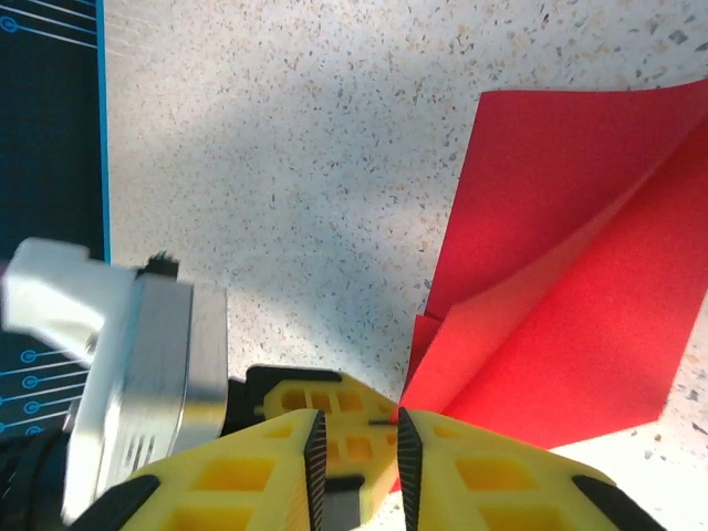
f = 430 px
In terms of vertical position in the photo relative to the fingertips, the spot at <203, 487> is further down.
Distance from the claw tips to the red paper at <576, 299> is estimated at 103 millimeters.
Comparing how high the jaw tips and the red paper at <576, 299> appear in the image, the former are lower.
